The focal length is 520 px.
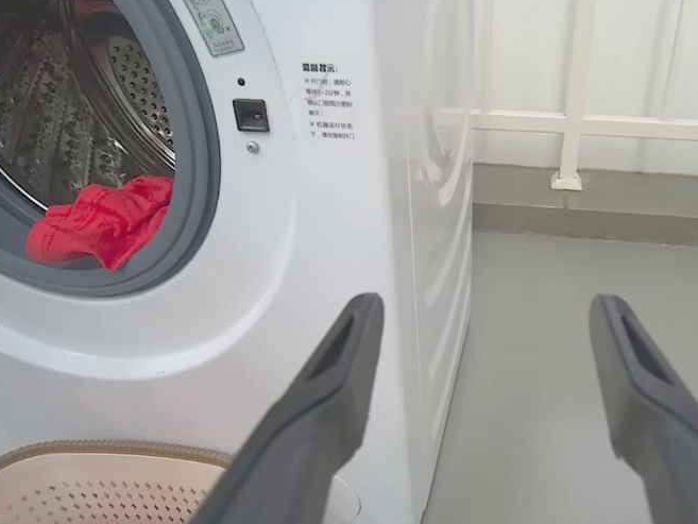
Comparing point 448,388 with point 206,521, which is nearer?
point 206,521

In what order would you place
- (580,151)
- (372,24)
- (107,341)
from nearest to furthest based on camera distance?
1. (372,24)
2. (107,341)
3. (580,151)

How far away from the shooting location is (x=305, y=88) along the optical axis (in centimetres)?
33.6

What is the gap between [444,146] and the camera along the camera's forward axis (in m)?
0.523

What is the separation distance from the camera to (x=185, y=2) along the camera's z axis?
35.6cm

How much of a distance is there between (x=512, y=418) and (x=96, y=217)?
550 millimetres

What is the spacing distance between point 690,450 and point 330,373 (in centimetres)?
5.5

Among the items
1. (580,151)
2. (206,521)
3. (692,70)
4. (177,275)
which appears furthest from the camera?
(580,151)

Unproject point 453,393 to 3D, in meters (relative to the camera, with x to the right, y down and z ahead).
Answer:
(0.151, 0.196, 0.760)

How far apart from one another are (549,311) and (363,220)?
2.150 feet

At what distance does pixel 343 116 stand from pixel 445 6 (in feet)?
0.704

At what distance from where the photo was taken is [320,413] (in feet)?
0.258

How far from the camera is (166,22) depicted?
365 mm

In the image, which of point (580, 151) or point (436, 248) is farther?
point (580, 151)

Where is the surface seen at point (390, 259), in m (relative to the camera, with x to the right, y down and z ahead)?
(0.029, -0.002, 0.379)

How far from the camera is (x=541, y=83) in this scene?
121.9 cm

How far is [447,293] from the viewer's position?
617 millimetres

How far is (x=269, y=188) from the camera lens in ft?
1.320

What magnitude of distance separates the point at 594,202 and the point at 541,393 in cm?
59.4

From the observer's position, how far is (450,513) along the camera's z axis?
596mm

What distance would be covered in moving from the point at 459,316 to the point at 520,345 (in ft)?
0.518

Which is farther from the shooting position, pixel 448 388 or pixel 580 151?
pixel 580 151

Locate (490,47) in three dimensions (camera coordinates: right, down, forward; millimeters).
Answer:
(333, -520, 1217)
